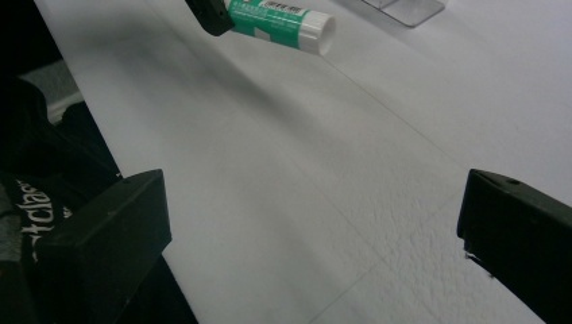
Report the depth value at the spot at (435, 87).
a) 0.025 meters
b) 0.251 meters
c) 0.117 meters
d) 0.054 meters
b)
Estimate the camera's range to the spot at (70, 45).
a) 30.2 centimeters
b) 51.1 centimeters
a)
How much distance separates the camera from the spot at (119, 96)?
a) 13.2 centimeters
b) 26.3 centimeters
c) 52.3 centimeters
b)
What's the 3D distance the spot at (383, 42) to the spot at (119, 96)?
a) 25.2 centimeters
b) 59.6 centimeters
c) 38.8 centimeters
a)
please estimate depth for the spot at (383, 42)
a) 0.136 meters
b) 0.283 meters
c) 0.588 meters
b)
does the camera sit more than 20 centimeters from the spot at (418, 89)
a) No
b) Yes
b)
